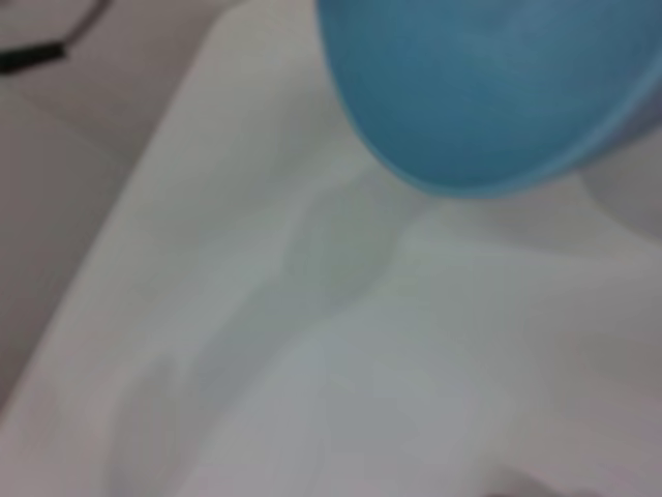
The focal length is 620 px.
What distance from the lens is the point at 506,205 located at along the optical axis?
0.999ft

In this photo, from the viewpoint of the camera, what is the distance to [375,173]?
37.4 cm

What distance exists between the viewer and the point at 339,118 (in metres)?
0.424
